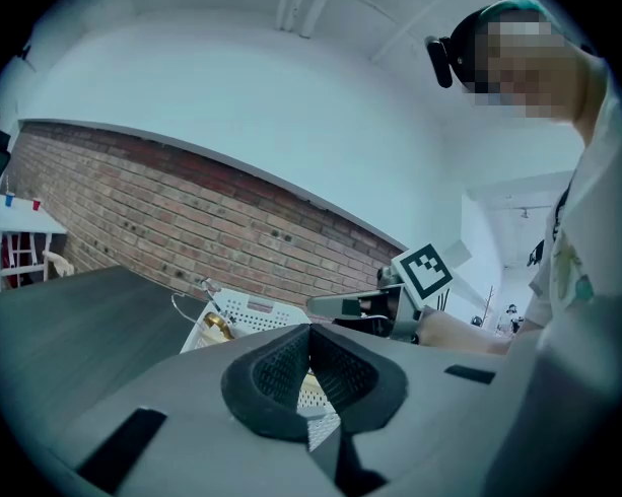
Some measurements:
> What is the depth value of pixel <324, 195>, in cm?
71.2
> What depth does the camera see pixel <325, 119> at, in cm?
70.3
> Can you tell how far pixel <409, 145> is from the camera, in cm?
94.7
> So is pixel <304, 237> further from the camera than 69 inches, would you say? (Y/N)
N
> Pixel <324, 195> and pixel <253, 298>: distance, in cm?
55.1
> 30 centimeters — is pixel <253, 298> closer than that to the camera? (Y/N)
N
